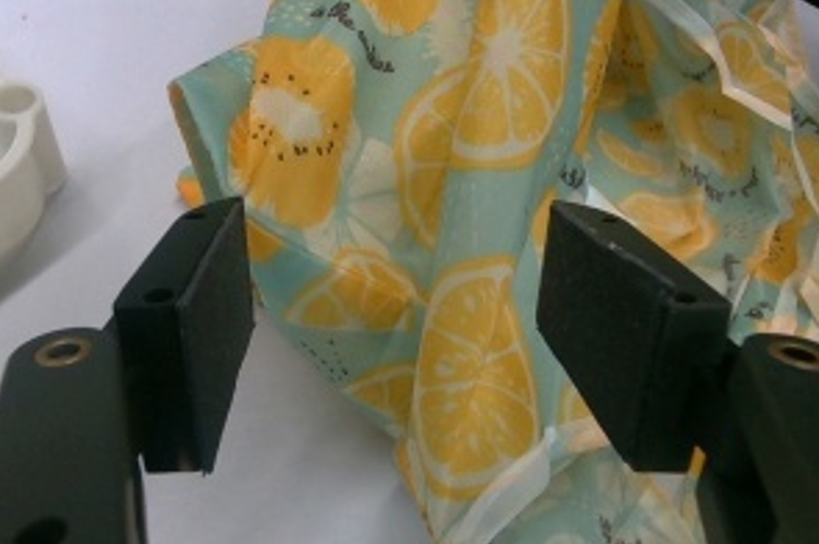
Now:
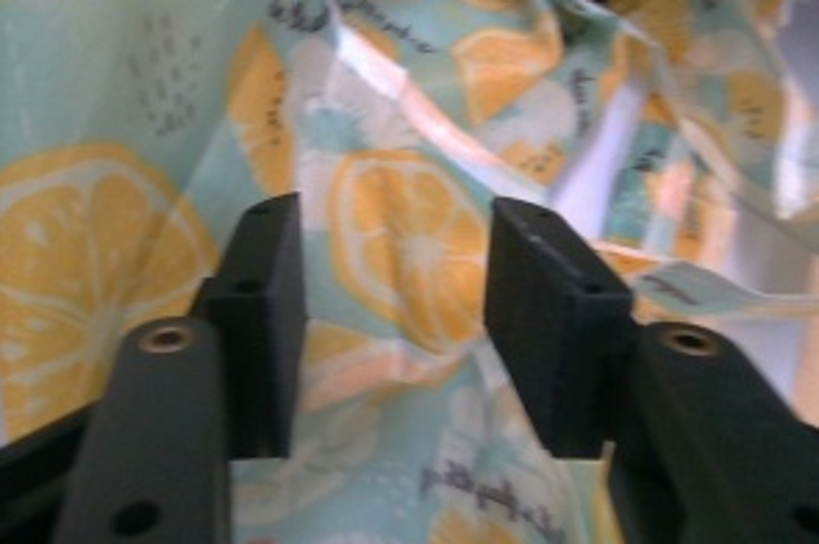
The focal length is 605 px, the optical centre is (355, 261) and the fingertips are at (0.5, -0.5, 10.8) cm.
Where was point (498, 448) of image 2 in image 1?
[633, 512]
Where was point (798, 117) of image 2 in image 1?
out of view
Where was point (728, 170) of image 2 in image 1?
out of view
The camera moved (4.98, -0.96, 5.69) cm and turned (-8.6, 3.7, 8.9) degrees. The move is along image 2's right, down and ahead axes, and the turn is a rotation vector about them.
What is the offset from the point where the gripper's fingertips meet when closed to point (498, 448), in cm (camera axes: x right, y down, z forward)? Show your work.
Same point in image 1: (633, 512)
Lens distortion: small
With the camera's turn undone = (633, 512) rotated by (8.6, -3.7, -8.9) degrees = (602, 367)
Parallax in x = 602 - 498 = 104 px
Pixels from centre = 602 - 355 = 247 px
Depth = (focal length * move right - pixels from centre * move ahead) / parallax = (605 * 4.98 - 247 * 5.69) / 104 = (3012.9 - 1405.43) / 104 = 1607.47 / 104 = 15.5 cm
Right of the camera = (x - centre x) * depth / focal length = (498 - 355) * 15.5 / 605 = 3.7 cm
Down from the camera = (y - centre y) * depth / focal length = (448 - 261) * 15.5 / 605 = 4.8 cm
Offset = (right, down, depth) - fingertips = (3.7, 4.8, 15.5) - (0.5, -0.5, 10.8) = (3.2, 5.3, 4.7) cm
Between the fingers? no
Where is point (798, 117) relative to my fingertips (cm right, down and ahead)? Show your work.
Same point in image 1: out of view, so can't triangulate
Depth: about 17.7 cm
Right of the camera: about 13.1 cm
Down from the camera: about -4.3 cm
Offset = (right, down, depth) - fingertips = (13.1, -4.3, 17.7) - (0.5, -0.5, 10.8) = (12.6, -3.8, 6.9) cm
Between the fingers? no
